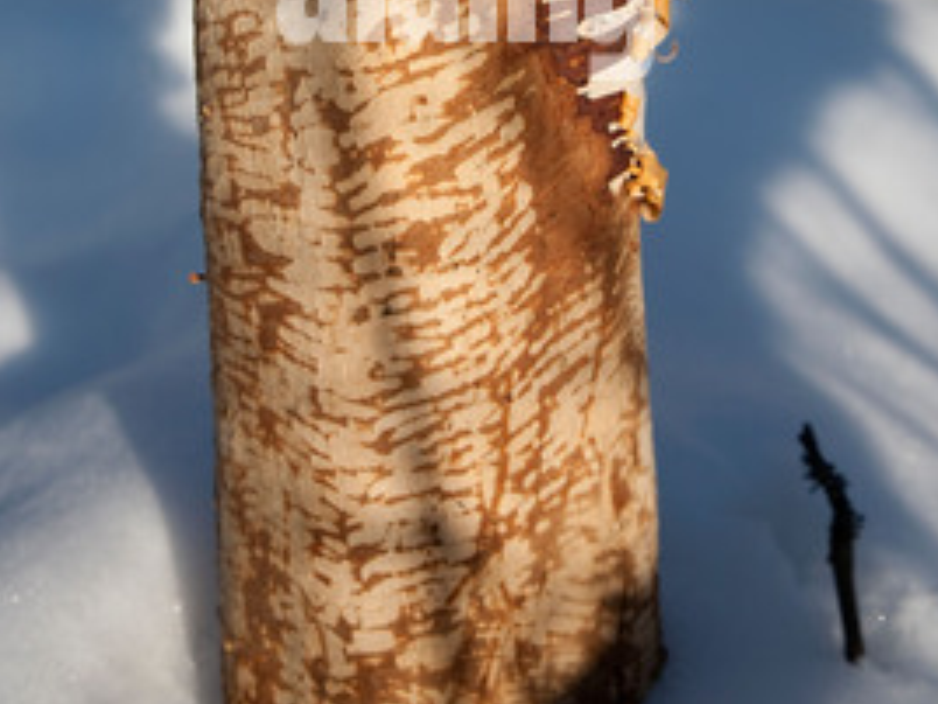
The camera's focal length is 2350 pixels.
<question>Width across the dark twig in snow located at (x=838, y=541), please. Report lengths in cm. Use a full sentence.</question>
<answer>The physical width of the dark twig in snow located at (x=838, y=541) comes out to 0.9 cm.</answer>
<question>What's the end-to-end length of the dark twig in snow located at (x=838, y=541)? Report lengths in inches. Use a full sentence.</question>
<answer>The actual length of the dark twig in snow located at (x=838, y=541) is close to 2.8 in.</answer>
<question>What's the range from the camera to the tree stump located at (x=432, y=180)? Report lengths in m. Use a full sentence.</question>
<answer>The tree stump located at (x=432, y=180) lies at roughly 0.631 m from the camera.</answer>
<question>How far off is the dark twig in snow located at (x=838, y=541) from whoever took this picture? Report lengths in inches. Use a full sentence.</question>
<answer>The camera is separated from the dark twig in snow located at (x=838, y=541) by 27.7 in.</answer>
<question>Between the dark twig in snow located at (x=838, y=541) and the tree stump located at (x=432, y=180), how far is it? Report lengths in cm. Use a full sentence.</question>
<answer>The dark twig in snow located at (x=838, y=541) lies at a distance from the tree stump located at (x=432, y=180) of about 18.0 cm.</answer>
